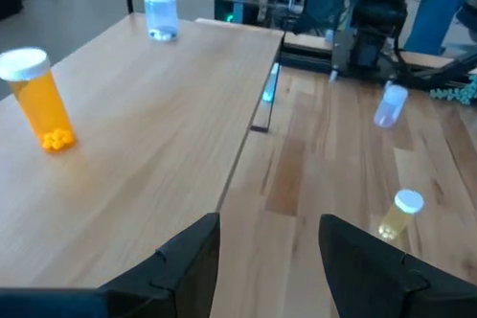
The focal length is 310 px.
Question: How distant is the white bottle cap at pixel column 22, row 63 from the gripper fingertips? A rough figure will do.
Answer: Around 17cm

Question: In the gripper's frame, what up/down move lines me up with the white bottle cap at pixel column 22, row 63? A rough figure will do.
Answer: 6cm up

